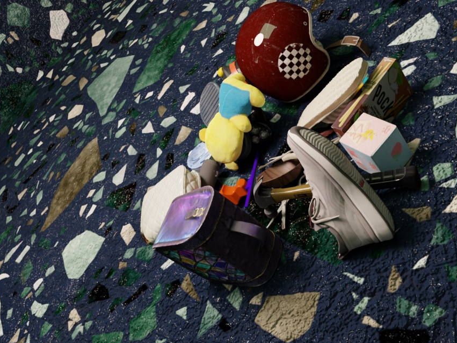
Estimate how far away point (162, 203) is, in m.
1.177
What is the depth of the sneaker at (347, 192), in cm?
88.0
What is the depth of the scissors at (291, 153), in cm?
110.2
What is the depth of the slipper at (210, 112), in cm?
131.0
